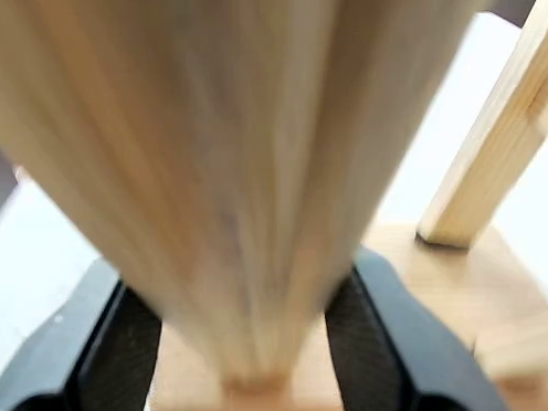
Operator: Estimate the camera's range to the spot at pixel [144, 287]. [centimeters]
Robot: 6.5
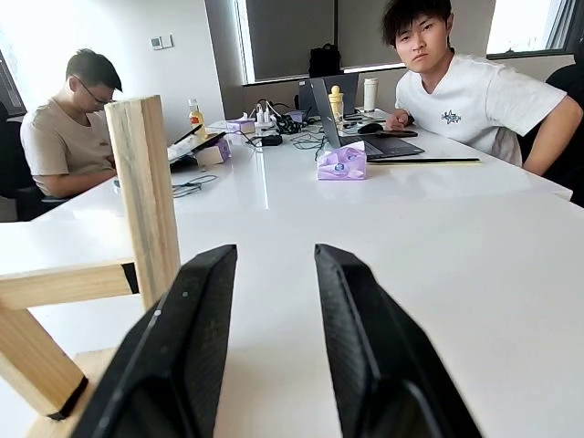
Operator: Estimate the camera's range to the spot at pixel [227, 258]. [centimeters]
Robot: 9.1
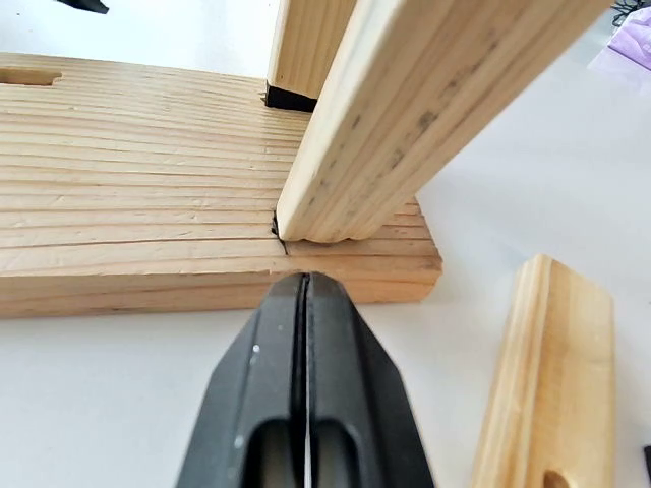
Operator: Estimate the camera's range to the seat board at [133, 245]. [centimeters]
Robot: 10.1
